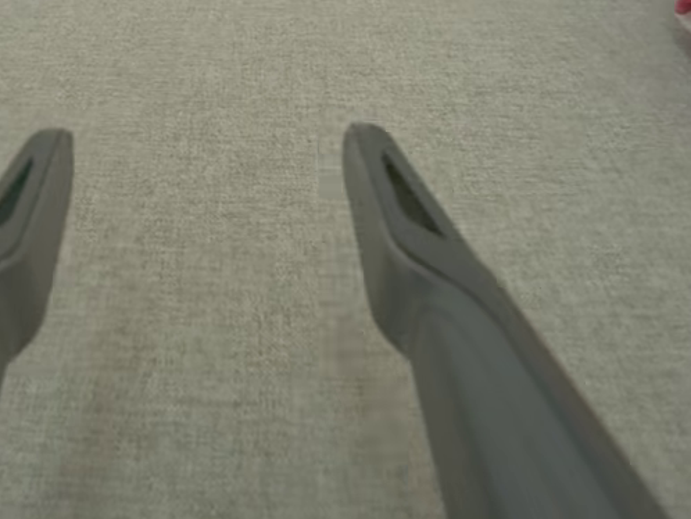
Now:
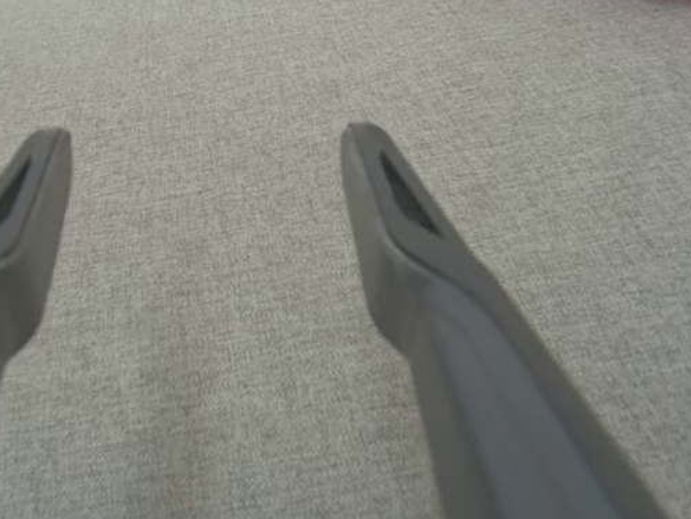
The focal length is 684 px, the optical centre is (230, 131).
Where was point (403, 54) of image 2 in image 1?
[540, 223]
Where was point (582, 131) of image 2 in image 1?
out of view
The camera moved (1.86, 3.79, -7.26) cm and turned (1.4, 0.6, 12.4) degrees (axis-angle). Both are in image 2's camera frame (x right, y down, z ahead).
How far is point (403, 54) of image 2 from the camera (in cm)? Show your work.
Match in image 1: (540, 223)
Lens distortion: small
Corrected for the turn = (540, 223) rotated by (-1.4, -0.6, -12.4) degrees = (546, 172)
Disparity in x = 546 − 403 = 143 px
Pixels from centre = 546 − 230 = 316 px
Depth = (focal length × move right − pixels from centre × move ahead) / disparity = (684 × 1.86 − 316 × (-7.26)) / 143 = (1272.24 − (-2294.16)) / 143 = 3566.4 / 143 = 24.9 cm
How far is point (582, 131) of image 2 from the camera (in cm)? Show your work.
Match in image 1: out of view, so can't triangulate
Depth by eye ≈ 20.4 cm
